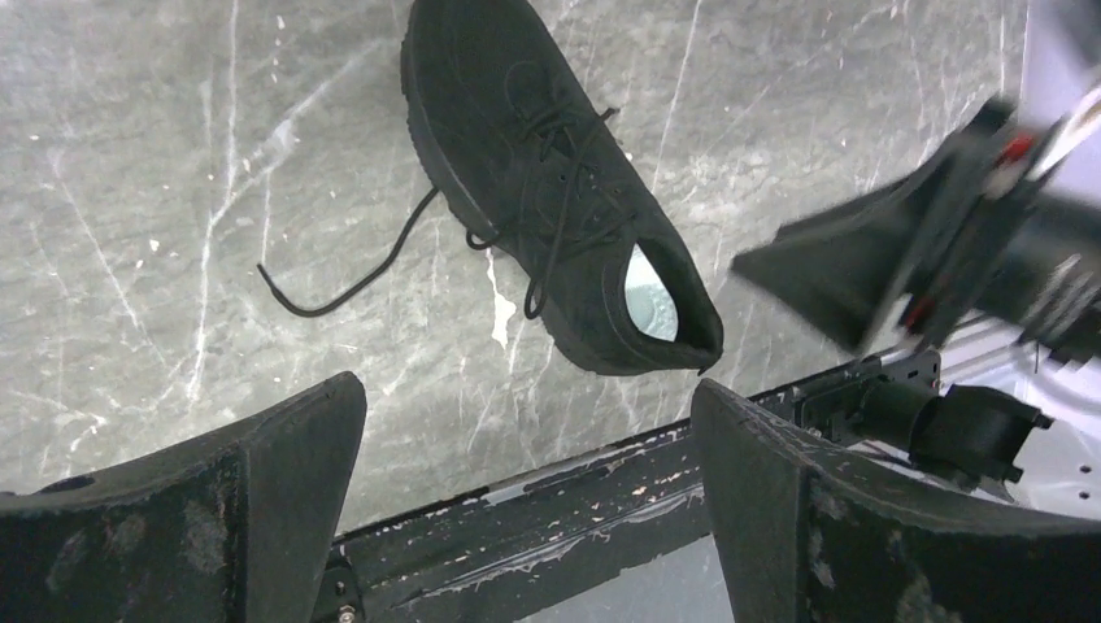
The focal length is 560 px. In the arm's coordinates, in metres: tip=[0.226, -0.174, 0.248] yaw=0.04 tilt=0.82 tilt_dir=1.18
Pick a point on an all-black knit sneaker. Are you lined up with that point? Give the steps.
All-black knit sneaker: pixel (552, 201)
Where the gripper would land if lowered vertically: (390, 284)
Gap right in the picture ~ 0.080 m
Gap up in the picture ~ 0.053 m
Picture right, in the arm's axes = (cos(yaw), sin(yaw)) = (cos(0.04), sin(0.04)) = (0.999, 0.040)
Picture up, in the arm's axes = (-sin(yaw), cos(yaw)) = (-0.040, 0.999)
Move = gap right * picture right + gap up * picture up = 0.080 * (0.999, 0.040) + 0.053 * (-0.040, 0.999) = (0.078, 0.056) m
Target = tip + move = (0.226, -0.174) + (0.078, 0.056) = (0.304, -0.118) m
Distance to move = sqrt(0.078**2 + 0.056**2) = 0.096 m
Lined up (within 0.02 m)? 0.096 >= 0.02, so no
